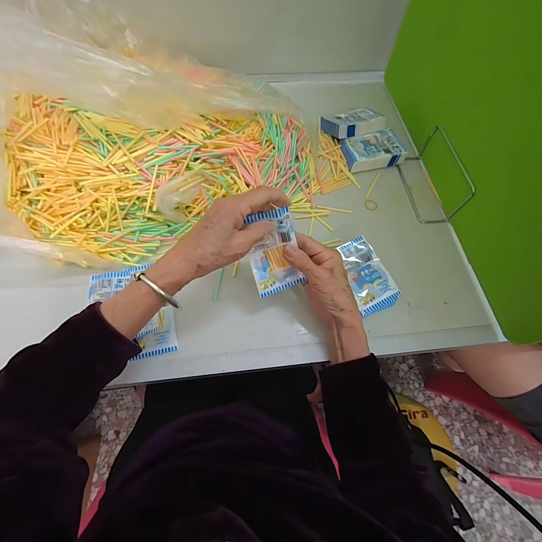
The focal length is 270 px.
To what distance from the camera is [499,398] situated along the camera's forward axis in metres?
0.49

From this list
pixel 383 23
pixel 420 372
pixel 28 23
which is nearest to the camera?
pixel 28 23

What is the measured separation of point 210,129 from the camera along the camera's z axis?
1.437ft

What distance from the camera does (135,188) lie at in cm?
40.3

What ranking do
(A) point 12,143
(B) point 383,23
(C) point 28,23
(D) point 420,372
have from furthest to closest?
(D) point 420,372
(B) point 383,23
(A) point 12,143
(C) point 28,23

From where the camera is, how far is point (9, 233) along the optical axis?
36.5 centimetres

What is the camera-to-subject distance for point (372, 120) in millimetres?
496

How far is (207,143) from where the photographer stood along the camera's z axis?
433 mm

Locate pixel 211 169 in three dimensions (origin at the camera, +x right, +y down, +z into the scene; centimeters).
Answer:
(-9.6, -16.2, 42.8)

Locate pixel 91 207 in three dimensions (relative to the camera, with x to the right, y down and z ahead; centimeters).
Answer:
(-26.8, -9.6, 39.9)

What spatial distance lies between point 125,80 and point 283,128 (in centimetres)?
25.1

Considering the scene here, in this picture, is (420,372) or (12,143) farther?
(420,372)

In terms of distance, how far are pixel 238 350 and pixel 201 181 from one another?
0.26 metres

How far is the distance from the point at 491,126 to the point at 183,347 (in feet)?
1.72

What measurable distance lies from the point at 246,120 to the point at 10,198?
38.8 cm

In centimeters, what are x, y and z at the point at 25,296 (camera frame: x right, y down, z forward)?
(-38.0, 3.9, 41.3)

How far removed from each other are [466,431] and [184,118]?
1.08m

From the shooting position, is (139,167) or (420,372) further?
(420,372)

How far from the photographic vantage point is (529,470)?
29.46 inches

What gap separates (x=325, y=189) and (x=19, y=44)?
1.435ft

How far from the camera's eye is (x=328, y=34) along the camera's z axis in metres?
0.57

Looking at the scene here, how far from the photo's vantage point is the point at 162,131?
42.4 cm
